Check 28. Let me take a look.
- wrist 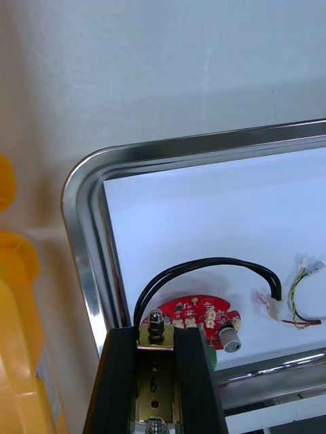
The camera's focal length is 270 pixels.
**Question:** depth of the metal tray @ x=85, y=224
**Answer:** Roughly 181 millimeters.

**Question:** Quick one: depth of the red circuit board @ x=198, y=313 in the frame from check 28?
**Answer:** Roughly 228 millimeters.

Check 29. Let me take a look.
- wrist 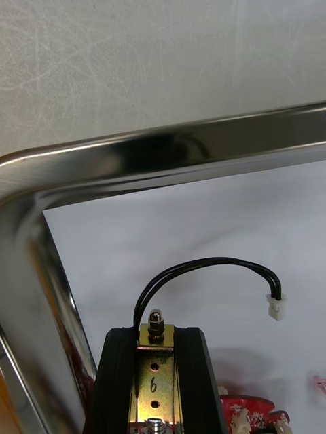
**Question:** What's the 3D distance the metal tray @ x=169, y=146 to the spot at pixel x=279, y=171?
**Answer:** Roughly 59 millimeters.

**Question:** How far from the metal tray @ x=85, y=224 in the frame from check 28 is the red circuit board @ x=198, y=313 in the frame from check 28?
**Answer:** Roughly 125 millimeters.

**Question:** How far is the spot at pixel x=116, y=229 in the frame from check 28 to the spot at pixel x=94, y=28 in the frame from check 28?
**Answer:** Roughly 139 millimeters.

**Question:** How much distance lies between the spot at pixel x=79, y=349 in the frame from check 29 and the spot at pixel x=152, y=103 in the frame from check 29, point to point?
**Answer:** Roughly 116 millimeters.

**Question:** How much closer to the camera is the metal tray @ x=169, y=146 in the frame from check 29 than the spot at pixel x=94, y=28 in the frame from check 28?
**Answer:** 98 millimeters.

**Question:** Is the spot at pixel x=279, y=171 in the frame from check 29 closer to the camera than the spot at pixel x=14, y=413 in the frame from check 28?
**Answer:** Yes.

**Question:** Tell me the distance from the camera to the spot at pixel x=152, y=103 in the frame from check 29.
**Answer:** Roughly 99 millimeters.

